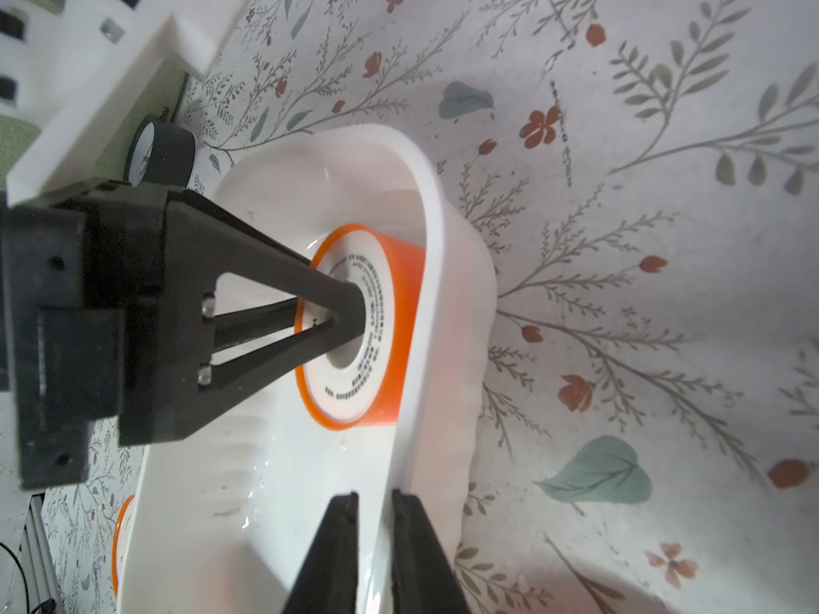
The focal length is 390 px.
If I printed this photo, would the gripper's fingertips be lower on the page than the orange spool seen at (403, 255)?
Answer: Yes.
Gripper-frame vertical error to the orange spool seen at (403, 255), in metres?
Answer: Up by 0.036 metres.
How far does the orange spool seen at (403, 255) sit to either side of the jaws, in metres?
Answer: Right by 0.010 metres.
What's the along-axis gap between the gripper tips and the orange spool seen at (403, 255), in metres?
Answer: Roughly 0.073 metres.
